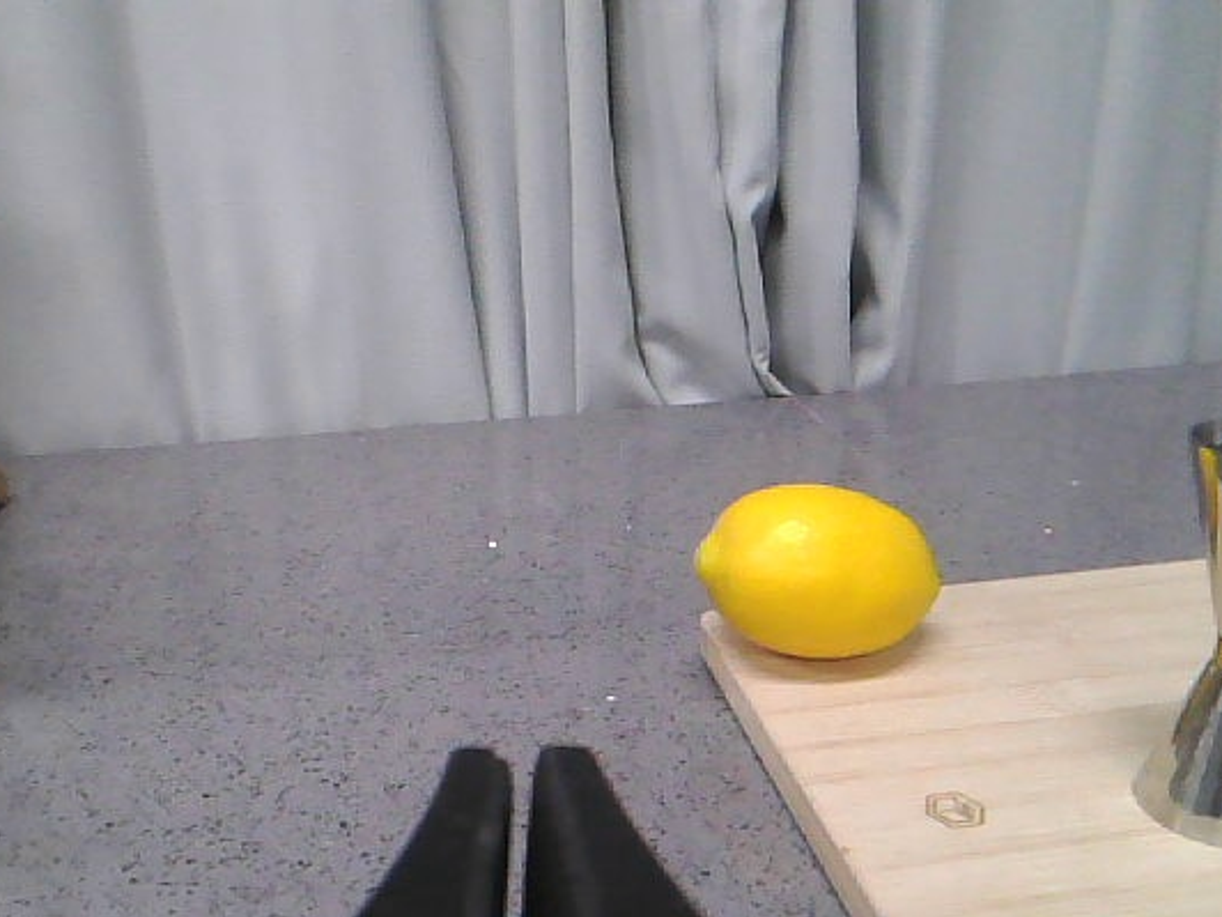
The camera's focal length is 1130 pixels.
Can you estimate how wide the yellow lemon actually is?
8.3 centimetres
